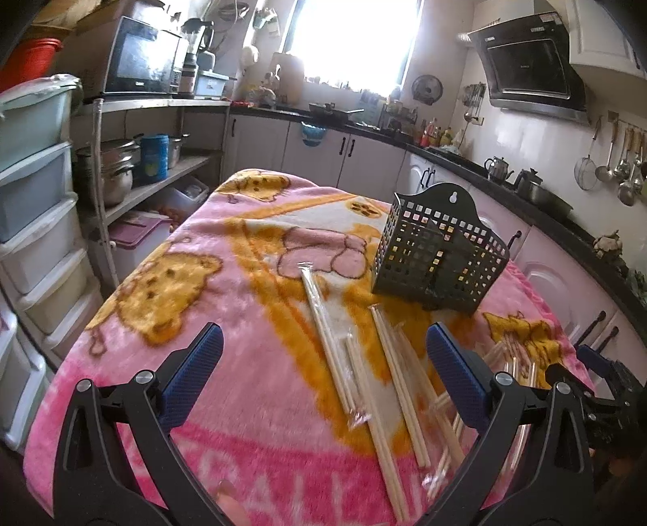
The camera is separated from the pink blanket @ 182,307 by 22.9 cm.
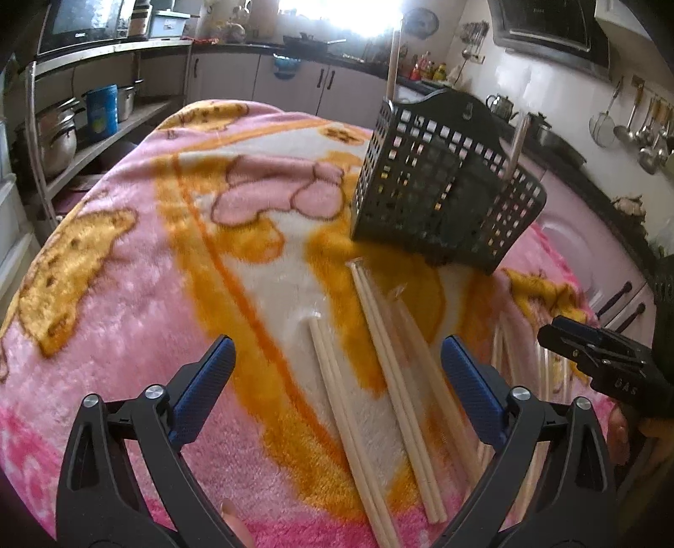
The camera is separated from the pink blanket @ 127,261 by 14.8 cm.
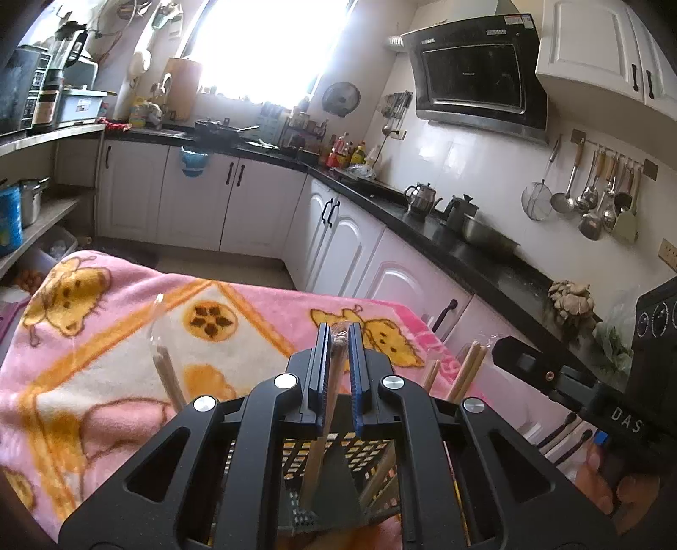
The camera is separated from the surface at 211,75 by 134.9 cm.
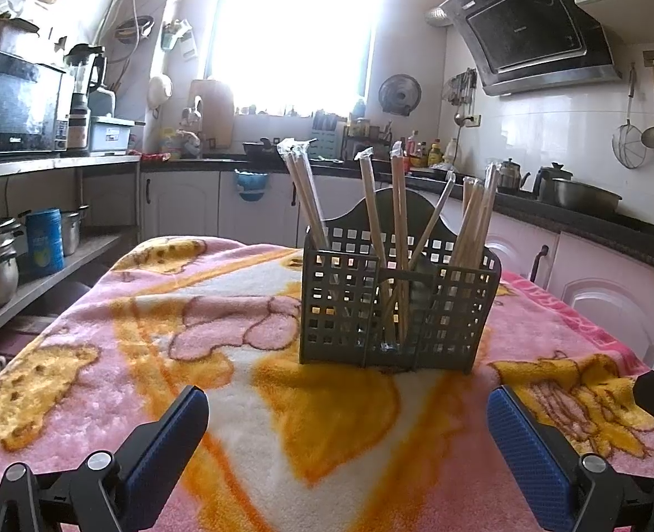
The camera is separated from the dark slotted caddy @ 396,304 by 29.7 cm.
